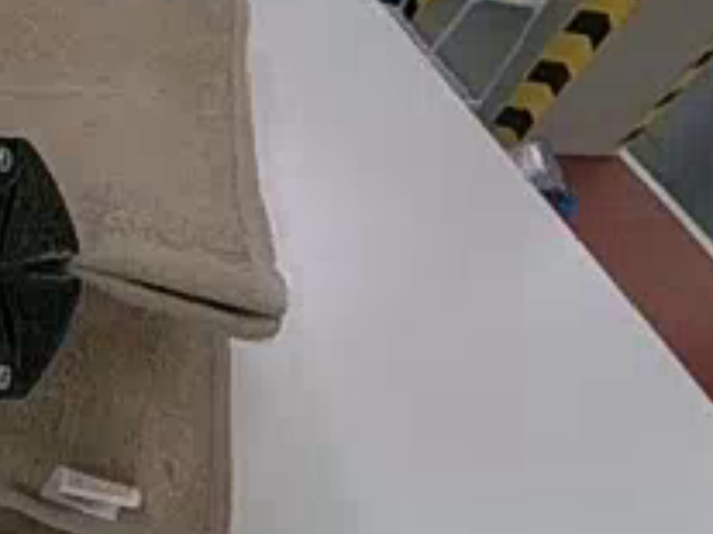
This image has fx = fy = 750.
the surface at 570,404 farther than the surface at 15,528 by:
20 centimeters
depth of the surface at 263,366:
36 centimeters
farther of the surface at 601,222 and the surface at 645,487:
the surface at 601,222
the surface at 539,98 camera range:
247 centimeters
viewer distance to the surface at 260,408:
34 centimeters
